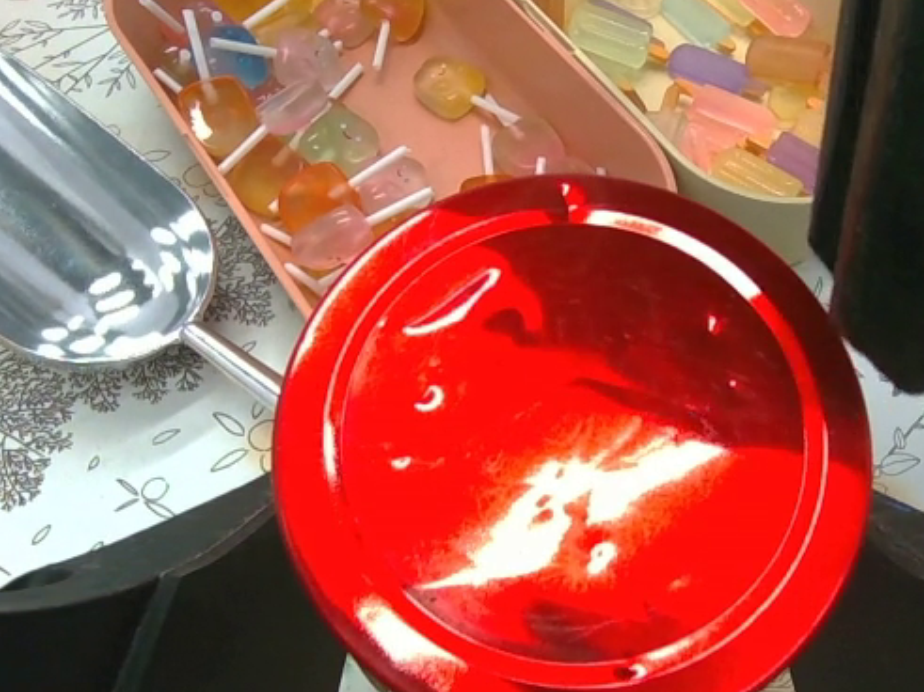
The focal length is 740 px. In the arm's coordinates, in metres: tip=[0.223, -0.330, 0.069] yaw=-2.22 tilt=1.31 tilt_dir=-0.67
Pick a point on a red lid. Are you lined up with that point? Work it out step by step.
Red lid: at (573, 469)
Spot straight below the gripper: (565, 447)
Gap right in the image ≈ -0.003 m
Gap up in the image ≈ -0.022 m
Image right, in the arm's axes = (cos(yaw), sin(yaw)) = (cos(-2.22), sin(-2.22)) = (-0.605, -0.797)
Image up, in the arm's axes = (-sin(yaw), cos(yaw)) = (0.797, -0.605)
Move = gap right · image right + gap up · image up = -0.003 · (-0.605, -0.797) + (-0.022) · (0.797, -0.605) = (-0.016, 0.016) m
Goal = tip + move = (0.223, -0.330) + (-0.016, 0.016) = (0.207, -0.314) m
Distance to move = √((-0.016)² + 0.016²) = 0.023 m
Lined up (within 0.02 m)? 0.023 ≥ 0.02, so no
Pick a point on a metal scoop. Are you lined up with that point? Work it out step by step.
Metal scoop: at (100, 249)
Spot straight below the gripper: (565, 447)
Gap right in the image ≈ -0.128 m
Gap up in the image ≈ 0.066 m
Image right, in the arm's axes = (cos(yaw), sin(yaw)) = (cos(-2.22), sin(-2.22)) = (-0.605, -0.797)
Image up, in the arm's axes = (-sin(yaw), cos(yaw)) = (0.797, -0.605)
Move = gap right · image right + gap up · image up = -0.128 · (-0.605, -0.797) + 0.066 · (0.797, -0.605) = (0.130, 0.062) m
Goal = tip + move = (0.223, -0.330) + (0.130, 0.062) = (0.353, -0.268) m
Distance to move = √(0.130² + 0.062²) = 0.144 m
Lined up (within 0.02 m)? 0.144 ≥ 0.02, so no
